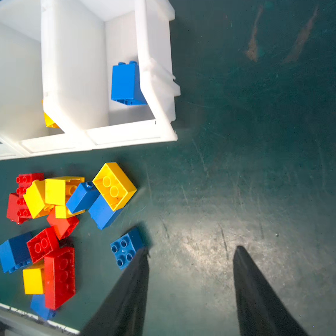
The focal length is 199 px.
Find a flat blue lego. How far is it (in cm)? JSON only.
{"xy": [125, 248], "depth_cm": 24.3}
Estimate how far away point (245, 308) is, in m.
0.081
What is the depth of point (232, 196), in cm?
21.9
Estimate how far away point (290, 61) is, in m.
0.203
